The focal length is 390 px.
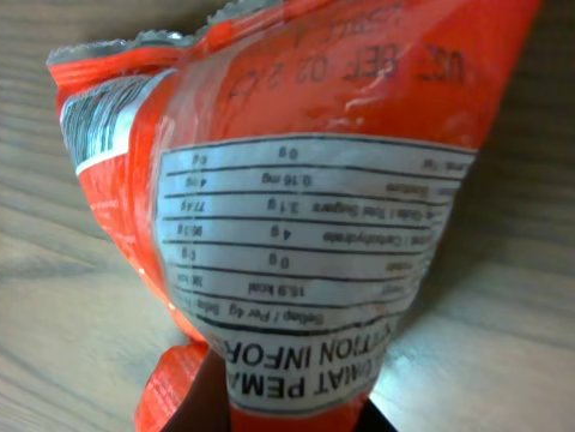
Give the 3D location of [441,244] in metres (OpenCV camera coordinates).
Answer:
(0.039, 0.007, 0.101)

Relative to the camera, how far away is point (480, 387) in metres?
0.112

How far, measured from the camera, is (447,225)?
0.326 ft

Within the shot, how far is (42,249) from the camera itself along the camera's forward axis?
0.141 meters

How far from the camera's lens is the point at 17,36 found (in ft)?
0.371

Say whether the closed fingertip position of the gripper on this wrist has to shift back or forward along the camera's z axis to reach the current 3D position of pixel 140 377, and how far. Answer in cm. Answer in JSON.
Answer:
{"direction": "forward", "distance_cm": 5.6}

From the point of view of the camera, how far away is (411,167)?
0.062 m

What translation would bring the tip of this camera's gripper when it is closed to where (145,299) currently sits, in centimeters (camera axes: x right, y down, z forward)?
(-4.5, -0.5, 4.1)

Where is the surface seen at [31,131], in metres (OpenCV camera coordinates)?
(-0.085, -0.028, 0.124)

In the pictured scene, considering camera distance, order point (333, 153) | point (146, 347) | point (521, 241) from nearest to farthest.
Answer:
point (333, 153) → point (521, 241) → point (146, 347)

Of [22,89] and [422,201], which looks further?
[22,89]

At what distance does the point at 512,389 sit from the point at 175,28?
0.133 metres

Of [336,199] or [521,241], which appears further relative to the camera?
[521,241]

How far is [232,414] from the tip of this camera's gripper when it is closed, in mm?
39

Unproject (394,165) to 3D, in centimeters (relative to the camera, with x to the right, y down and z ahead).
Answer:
(1.7, -0.8, 6.1)

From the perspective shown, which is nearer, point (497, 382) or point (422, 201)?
point (422, 201)

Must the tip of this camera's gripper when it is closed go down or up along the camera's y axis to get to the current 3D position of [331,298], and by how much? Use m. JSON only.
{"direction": "up", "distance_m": 0.021}

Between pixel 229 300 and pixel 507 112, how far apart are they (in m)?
0.072

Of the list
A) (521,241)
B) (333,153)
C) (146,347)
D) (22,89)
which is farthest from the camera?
(146,347)

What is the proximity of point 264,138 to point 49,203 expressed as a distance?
0.350 ft

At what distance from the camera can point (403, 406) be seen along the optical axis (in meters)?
0.121

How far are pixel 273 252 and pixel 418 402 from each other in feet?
0.285

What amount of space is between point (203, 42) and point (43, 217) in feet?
0.300

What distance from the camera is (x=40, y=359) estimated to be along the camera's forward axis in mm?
166

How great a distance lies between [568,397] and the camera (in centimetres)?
10.6

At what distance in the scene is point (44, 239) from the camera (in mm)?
139
